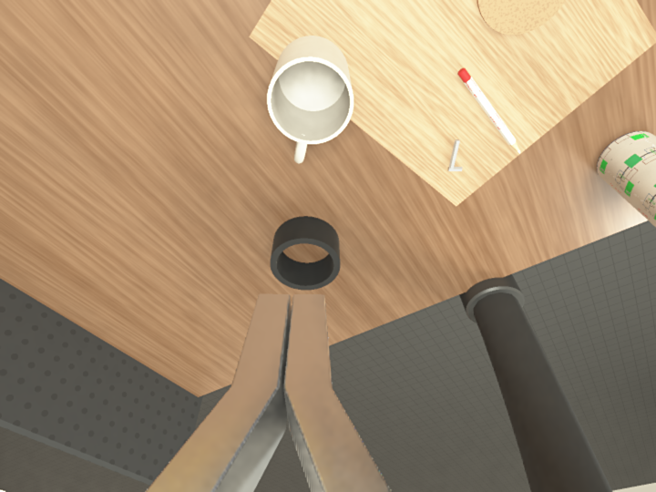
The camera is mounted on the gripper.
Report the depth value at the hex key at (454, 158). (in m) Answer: Around 0.459 meters.
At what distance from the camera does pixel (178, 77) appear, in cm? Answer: Around 40.6 centimeters.
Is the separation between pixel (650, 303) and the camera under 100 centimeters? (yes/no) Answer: No.
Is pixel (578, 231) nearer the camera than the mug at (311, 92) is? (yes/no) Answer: No.
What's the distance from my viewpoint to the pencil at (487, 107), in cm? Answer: Around 41.8 centimeters.
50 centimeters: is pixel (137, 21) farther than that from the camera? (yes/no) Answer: No.
